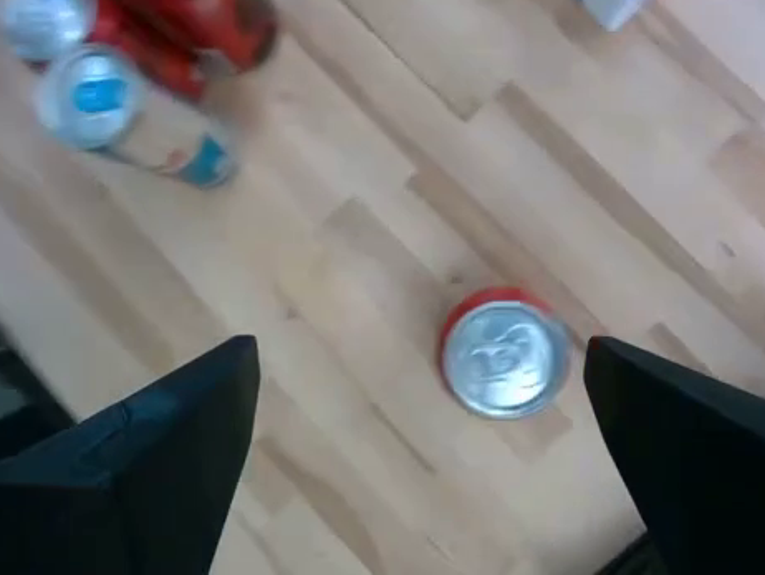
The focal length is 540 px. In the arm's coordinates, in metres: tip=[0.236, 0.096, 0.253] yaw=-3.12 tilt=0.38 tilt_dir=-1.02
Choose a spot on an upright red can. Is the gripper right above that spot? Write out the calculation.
Upright red can: pixel (507, 355)
Spot straight below the gripper: (469, 304)
Gap right in the picture ≈ 0.017 m
Gap up in the picture ≈ -0.023 m
Picture right, in the arm's axes = (cos(yaw), sin(yaw)) = (cos(-3.12), sin(-3.12)) = (-1.000, -0.022)
Picture up, in the arm's axes = (-sin(yaw), cos(yaw)) = (0.022, -1.000)
Move = gap right · picture right + gap up · picture up = 0.017 · (-1.000, -0.022) + (-0.023) · (0.022, -1.000) = (-0.018, 0.023) m
New position = tip + move = (0.236, 0.096) + (-0.018, 0.023) = (0.218, 0.119) m
Distance to move = √((-0.018)² + 0.023²) = 0.029 m
Lined up (within 0.02 m)? 0.029 ≥ 0.02, so no
